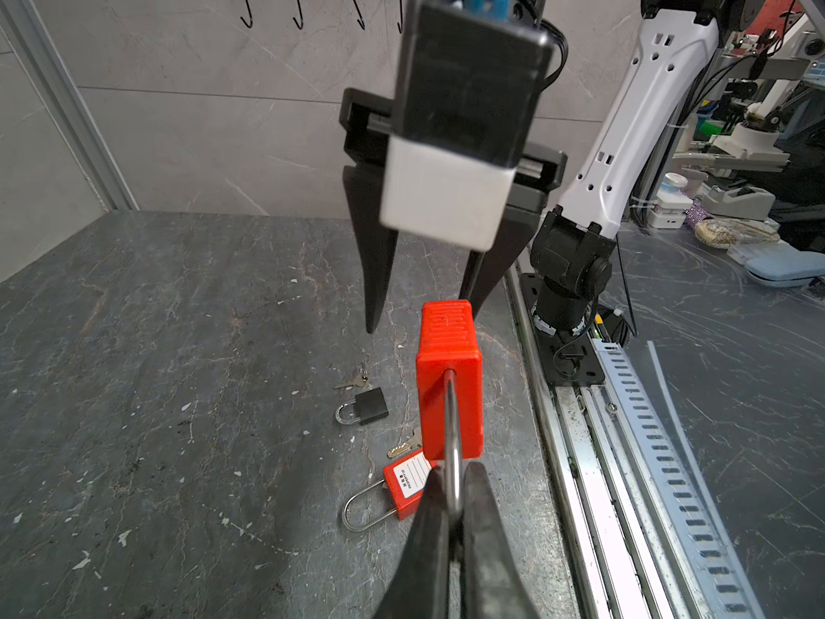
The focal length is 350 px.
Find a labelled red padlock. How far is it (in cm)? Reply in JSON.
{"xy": [449, 344], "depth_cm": 11.1}
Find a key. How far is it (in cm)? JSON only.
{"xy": [412, 443], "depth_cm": 34.2}
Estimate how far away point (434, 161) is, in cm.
8.7
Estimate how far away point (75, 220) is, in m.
0.588
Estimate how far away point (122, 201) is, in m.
0.662
